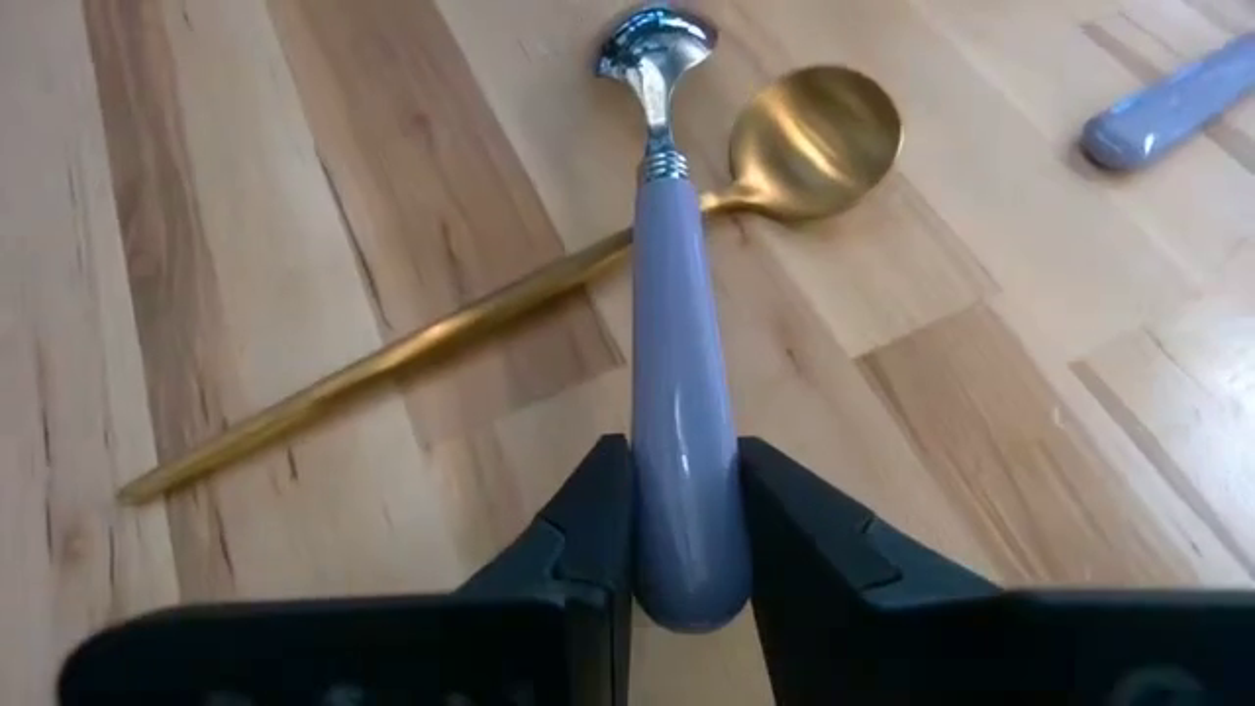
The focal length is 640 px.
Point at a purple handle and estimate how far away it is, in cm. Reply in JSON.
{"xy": [691, 520], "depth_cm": 9.0}
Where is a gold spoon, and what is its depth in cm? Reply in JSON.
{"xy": [816, 134], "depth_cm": 15.1}
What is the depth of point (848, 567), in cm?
6.3
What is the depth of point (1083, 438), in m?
0.132
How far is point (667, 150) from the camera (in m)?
0.137
